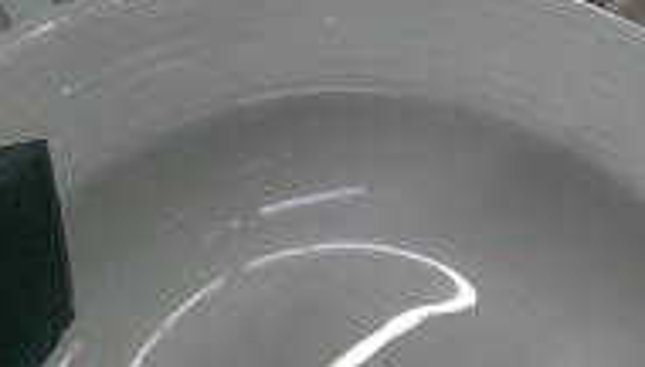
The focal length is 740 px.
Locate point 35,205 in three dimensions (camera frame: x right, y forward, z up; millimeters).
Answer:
(-31, 83, -3)

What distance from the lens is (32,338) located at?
0.082 m

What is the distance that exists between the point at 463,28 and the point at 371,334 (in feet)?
0.216

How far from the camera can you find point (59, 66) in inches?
5.65

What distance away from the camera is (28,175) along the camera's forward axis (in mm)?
82

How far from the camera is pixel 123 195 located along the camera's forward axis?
0.143m

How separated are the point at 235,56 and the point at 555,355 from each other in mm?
88

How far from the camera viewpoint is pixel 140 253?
144 millimetres

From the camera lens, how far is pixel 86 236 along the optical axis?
140 mm

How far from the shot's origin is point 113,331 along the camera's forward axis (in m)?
0.141

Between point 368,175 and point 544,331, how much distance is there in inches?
1.91

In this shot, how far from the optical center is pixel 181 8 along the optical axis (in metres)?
0.150

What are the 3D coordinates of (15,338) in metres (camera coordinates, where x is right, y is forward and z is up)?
(-0.032, 0.079, -0.016)

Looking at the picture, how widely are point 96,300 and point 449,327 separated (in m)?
0.069

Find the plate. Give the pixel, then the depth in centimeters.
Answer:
[381,338], 14.5 centimeters
